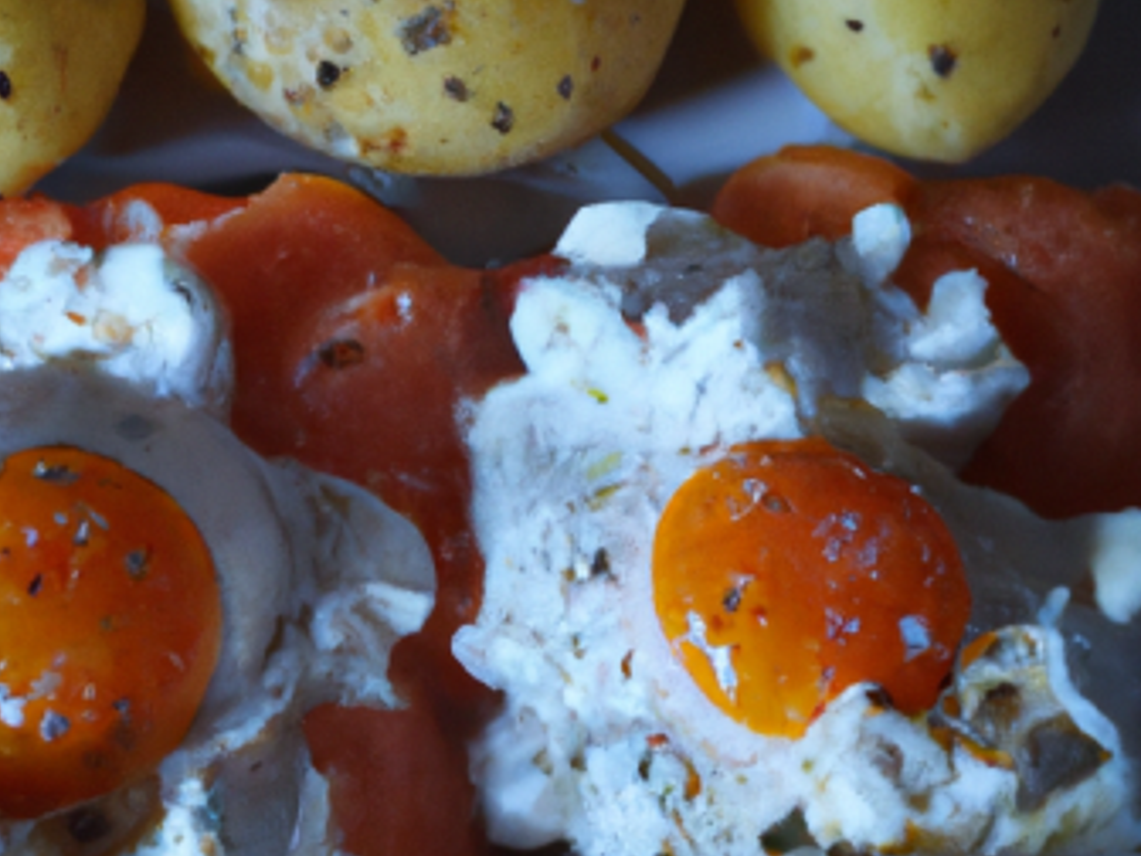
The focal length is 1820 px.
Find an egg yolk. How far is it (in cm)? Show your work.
Pixel: (59, 630)
Opposite edges: (35, 813), (83, 453)
Size in pixels = √((83 - 35)² + (813 - 453)²) = 363 px
Real size ≈ 3.6 cm
Distance = focal length × real size / size in pixels = 1820 × 3.6 / 363 = 18.0 cm
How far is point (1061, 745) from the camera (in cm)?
19.1
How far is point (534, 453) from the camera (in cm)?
21.7
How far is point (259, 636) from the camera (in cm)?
19.8
